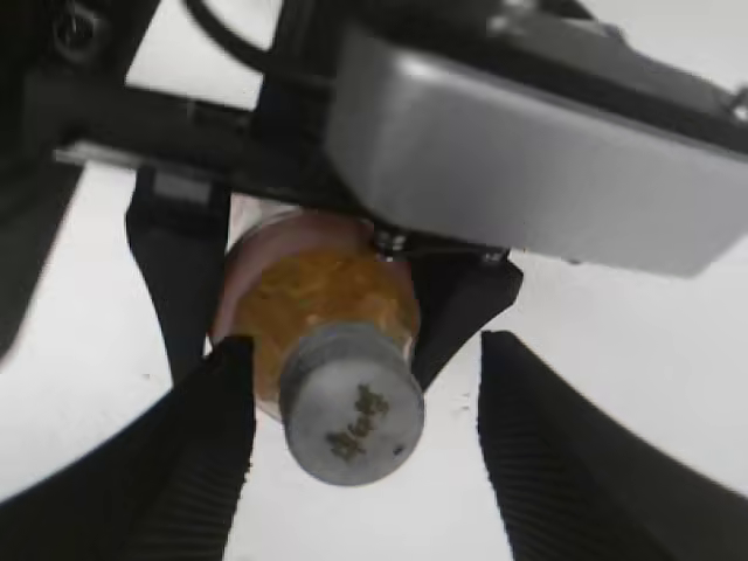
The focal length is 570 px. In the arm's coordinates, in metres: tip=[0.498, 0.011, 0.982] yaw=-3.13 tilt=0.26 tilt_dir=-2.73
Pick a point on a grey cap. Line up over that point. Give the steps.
Grey cap: pixel (352, 396)
Spot straight below the gripper: (372, 379)
Error right in the picture ≈ -0.006 m
Error up in the picture ≈ 0.002 m
Picture right, in the arm's axes = (cos(yaw), sin(yaw)) = (cos(-3.13), sin(-3.13)) = (-1.000, -0.012)
Picture up, in the arm's axes = (-sin(yaw), cos(yaw)) = (0.012, -1.000)
Move = error right * picture right + error up * picture up = -0.006 * (-1.000, -0.012) + 0.002 * (0.012, -1.000) = (0.006, -0.002) m
Goal = tip + move = (0.498, 0.011) + (0.006, -0.002) = (0.504, 0.009) m
Length of the move = sqrt(0.006^2 + (-0.002)^2) = 0.006 m
Lined up before moving (within 0.02 m)? 0.006 < 0.02, so yes
